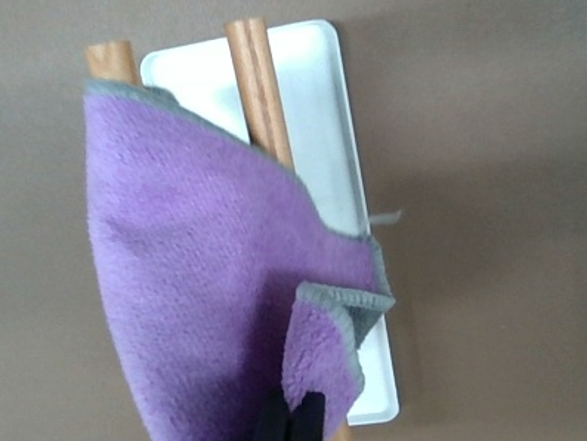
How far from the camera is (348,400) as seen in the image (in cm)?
16.6

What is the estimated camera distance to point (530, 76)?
29.1cm

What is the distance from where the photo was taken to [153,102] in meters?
0.18

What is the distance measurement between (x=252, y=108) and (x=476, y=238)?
0.561 ft

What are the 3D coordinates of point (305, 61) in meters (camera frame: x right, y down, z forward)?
(0.006, -0.082, 0.297)

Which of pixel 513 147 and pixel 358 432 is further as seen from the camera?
pixel 358 432

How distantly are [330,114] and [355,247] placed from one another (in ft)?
0.39

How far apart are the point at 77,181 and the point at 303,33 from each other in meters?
0.16

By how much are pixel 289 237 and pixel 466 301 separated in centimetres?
17.9

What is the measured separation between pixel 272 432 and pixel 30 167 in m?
0.26

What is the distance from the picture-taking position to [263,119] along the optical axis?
210 mm

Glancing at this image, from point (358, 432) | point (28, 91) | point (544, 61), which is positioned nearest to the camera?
point (544, 61)

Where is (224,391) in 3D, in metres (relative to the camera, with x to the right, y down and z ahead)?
(-0.020, 0.050, 0.170)

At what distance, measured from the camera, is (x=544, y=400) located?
0.34 meters

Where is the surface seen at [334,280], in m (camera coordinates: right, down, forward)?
(0.015, 0.021, 0.199)

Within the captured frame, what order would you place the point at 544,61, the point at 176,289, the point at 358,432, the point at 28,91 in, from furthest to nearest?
1. the point at 358,432
2. the point at 28,91
3. the point at 544,61
4. the point at 176,289

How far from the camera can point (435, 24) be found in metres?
0.29

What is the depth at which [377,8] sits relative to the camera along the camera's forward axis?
0.29m

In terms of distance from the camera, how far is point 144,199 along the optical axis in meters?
0.18

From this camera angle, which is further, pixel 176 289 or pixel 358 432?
pixel 358 432

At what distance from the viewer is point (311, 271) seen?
195mm

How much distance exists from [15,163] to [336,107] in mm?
189
